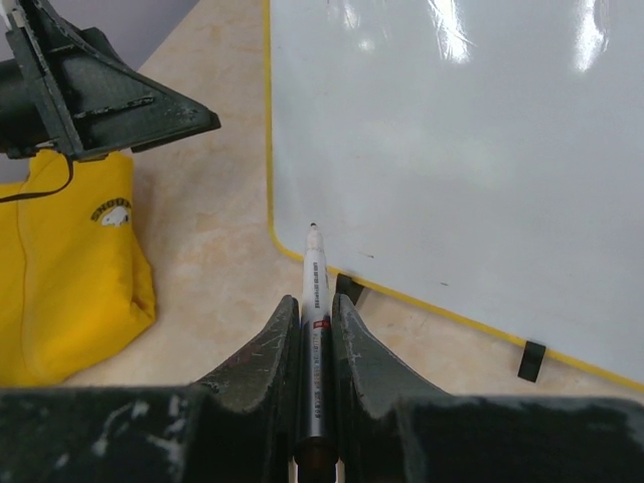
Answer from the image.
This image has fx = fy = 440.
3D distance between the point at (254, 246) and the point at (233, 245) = 2.5cm
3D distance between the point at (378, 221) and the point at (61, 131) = 22.3cm
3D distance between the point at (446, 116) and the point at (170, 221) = 36.3cm
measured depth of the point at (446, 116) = 28.5cm
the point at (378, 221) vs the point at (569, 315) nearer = the point at (569, 315)
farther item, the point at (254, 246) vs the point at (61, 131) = the point at (254, 246)
